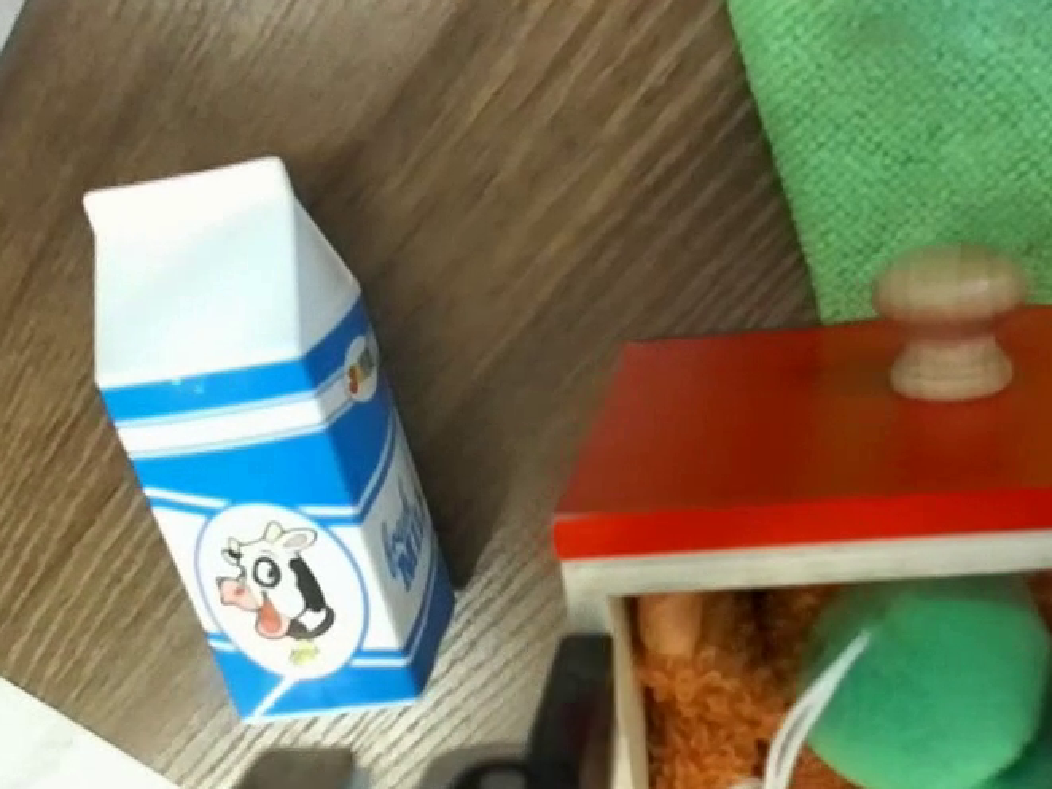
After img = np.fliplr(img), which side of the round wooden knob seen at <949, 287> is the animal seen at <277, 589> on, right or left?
right
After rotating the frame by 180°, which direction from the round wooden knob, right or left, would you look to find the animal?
right
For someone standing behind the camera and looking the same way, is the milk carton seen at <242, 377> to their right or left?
left
